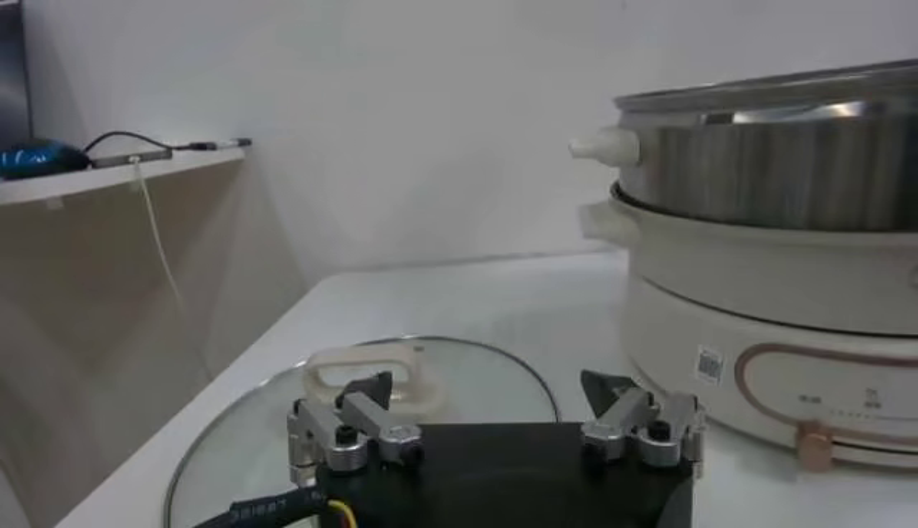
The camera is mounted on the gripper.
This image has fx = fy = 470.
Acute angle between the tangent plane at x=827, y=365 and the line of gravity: 4°
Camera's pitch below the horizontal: 19°
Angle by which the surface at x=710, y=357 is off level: 85°
